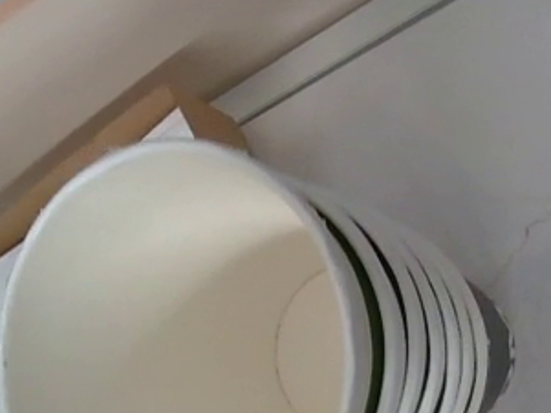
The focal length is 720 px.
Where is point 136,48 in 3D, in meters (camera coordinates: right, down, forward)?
(-0.068, -0.077, 0.371)

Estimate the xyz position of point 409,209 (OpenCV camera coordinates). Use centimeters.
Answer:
(6.4, 0.1, 34.4)

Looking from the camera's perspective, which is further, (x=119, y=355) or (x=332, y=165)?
(x=332, y=165)

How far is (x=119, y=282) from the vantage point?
0.182 m

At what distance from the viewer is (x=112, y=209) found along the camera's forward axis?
0.170 meters

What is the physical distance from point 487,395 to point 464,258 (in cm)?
9.7

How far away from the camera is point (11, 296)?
16.6 centimetres

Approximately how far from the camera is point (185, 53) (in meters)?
0.385

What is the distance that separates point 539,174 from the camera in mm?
316

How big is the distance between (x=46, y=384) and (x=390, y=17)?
27.2cm

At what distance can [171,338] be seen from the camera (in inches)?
7.70

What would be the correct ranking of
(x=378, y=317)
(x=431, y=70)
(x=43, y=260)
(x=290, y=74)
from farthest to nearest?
(x=290, y=74), (x=431, y=70), (x=43, y=260), (x=378, y=317)

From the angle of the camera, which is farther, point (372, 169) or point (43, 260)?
point (372, 169)

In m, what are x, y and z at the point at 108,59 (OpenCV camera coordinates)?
(-0.082, -0.072, 0.373)

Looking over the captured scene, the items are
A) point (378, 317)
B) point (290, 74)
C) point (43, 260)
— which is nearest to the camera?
point (378, 317)

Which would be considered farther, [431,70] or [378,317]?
[431,70]

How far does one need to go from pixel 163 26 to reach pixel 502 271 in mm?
199

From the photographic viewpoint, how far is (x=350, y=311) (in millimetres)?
131

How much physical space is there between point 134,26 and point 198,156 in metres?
0.222

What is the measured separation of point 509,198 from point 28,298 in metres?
0.224

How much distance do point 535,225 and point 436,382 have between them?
6.60 inches

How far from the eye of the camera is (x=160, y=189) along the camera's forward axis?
169 millimetres

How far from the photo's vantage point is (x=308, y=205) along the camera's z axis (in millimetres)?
141
